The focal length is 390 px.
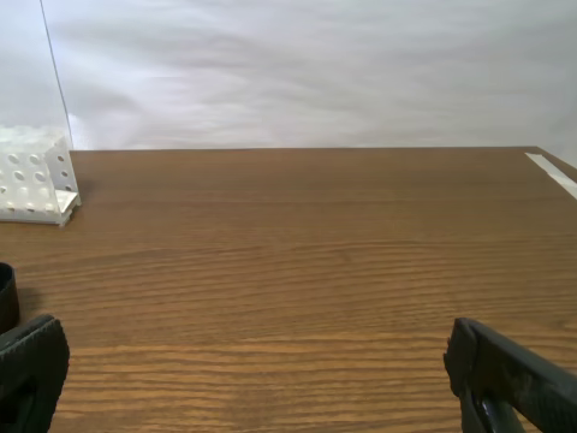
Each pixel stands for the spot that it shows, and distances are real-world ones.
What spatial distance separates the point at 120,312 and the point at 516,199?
50.7cm

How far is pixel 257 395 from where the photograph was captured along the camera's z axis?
0.884ft

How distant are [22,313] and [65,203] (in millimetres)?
156

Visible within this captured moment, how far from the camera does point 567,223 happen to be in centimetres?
50.4

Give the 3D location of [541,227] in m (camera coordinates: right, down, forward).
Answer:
(0.297, 0.014, 0.488)

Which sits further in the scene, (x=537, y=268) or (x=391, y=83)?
(x=391, y=83)

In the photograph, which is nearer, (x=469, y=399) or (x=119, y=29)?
(x=469, y=399)

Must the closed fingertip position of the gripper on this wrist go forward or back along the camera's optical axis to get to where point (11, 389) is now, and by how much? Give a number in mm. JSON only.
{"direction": "back", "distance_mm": 26}

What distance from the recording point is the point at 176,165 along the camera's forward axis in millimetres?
561

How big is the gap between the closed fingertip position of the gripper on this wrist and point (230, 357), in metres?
0.211

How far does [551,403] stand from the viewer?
6.8 centimetres

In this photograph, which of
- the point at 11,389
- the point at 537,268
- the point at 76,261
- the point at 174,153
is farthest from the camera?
the point at 174,153

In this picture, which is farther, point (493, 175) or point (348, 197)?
point (493, 175)

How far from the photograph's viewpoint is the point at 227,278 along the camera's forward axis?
14.49 inches

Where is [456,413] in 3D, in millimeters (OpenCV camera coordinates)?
(113, 133, 275)

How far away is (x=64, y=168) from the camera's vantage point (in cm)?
41.3

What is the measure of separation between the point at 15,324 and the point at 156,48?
1.300 feet

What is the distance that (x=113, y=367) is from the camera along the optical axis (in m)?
0.276

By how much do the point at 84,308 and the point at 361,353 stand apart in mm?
231

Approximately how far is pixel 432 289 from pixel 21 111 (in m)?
0.591

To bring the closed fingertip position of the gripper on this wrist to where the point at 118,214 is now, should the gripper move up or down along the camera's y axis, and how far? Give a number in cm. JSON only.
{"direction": "up", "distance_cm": 3.4}

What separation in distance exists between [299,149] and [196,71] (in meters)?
0.197

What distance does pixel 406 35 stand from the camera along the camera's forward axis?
1.867ft

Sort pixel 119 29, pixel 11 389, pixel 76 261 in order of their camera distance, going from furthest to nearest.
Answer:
pixel 119 29
pixel 76 261
pixel 11 389

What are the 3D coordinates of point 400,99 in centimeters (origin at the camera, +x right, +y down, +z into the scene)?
(17.1, -18.0, 62.3)

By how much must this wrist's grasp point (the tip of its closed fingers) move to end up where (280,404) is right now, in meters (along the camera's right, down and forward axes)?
(0.003, 0.096, 0.167)

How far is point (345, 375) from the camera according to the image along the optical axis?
11.42 inches
